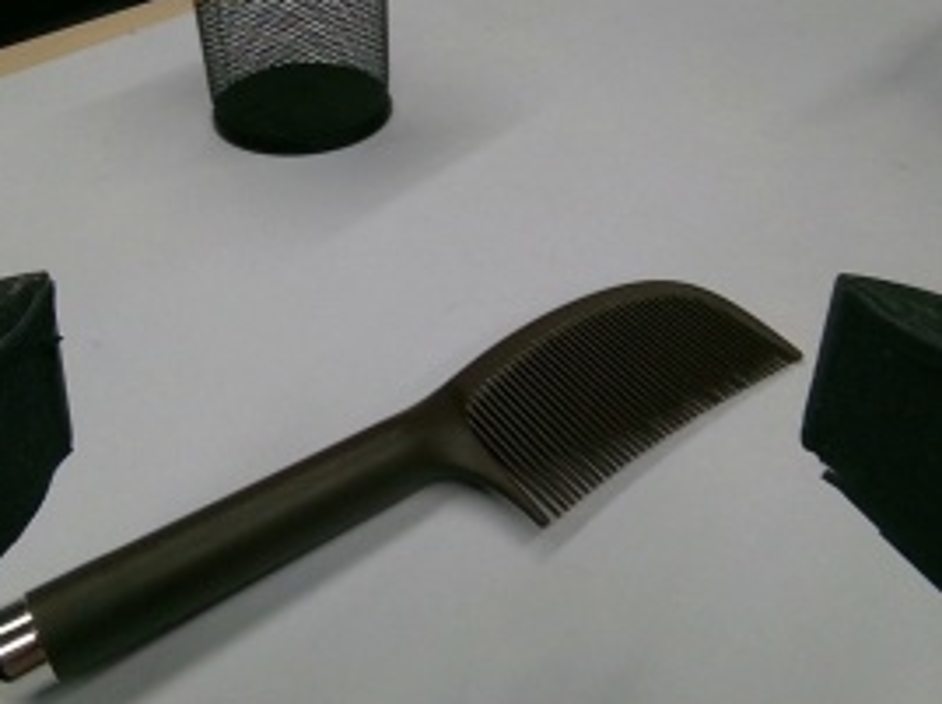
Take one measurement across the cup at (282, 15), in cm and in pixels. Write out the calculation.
Real size ≈ 7.6 cm
Edges: (197, 15), (386, 15)
Size in the image = 386 − 197 = 189 px
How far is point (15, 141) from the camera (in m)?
0.339
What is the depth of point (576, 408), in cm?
20.0
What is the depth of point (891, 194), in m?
0.286
